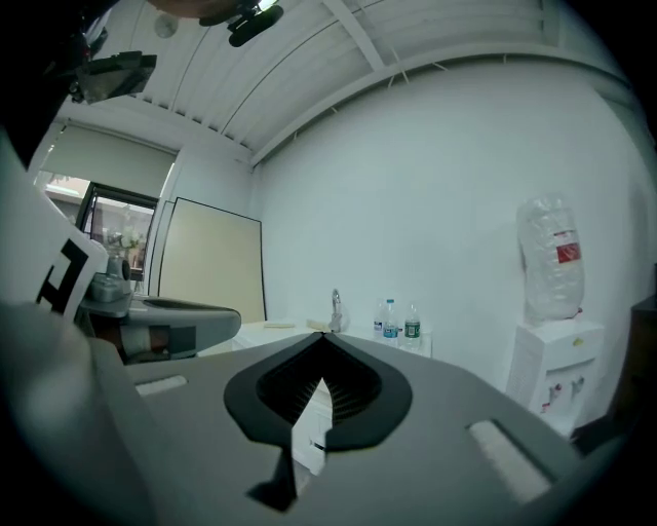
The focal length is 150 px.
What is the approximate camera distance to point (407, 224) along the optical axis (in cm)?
75.1

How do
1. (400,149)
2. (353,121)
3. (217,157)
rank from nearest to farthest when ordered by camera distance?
(400,149) < (353,121) < (217,157)

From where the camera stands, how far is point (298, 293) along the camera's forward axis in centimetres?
117.6

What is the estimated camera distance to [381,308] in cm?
73.1

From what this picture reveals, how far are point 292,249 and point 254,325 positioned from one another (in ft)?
2.15

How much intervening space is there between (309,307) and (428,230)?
0.90 metres

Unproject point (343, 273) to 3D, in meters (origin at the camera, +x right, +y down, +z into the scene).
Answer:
(0.094, 0.078, 0.955)

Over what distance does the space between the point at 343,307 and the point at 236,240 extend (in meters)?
1.18

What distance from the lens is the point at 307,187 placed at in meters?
1.25

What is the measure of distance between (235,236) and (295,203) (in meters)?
0.67

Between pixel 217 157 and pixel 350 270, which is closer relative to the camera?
pixel 350 270

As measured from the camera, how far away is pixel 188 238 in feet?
3.33

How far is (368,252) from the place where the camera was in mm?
872

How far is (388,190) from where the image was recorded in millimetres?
828

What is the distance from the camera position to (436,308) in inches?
24.52

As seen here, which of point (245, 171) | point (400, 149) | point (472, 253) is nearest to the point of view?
point (472, 253)

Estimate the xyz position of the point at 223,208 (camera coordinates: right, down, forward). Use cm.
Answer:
(-120.1, -60.9, 153.3)

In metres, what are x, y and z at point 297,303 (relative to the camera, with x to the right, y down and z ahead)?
(-0.241, 0.330, 1.171)

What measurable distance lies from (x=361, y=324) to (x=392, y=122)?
135.6 centimetres

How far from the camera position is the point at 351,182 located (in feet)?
3.25

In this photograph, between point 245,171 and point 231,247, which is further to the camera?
point 245,171

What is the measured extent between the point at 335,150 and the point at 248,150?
152.4 centimetres

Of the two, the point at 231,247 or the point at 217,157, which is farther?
the point at 217,157
